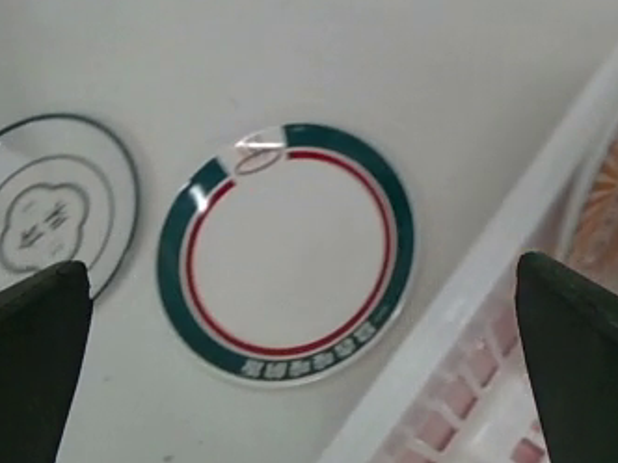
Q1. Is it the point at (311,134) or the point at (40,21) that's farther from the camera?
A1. The point at (40,21) is more distant.

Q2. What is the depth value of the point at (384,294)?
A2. The depth is 459 millimeters.

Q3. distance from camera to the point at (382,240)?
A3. Roughly 472 millimeters from the viewpoint.

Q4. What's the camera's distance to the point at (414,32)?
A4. Around 529 millimeters.

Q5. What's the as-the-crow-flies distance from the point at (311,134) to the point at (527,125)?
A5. About 146 millimeters, straight-line.

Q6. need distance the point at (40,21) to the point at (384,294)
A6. They're about 400 millimeters apart.

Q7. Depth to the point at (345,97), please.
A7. It's roughly 525 millimeters from the lens.

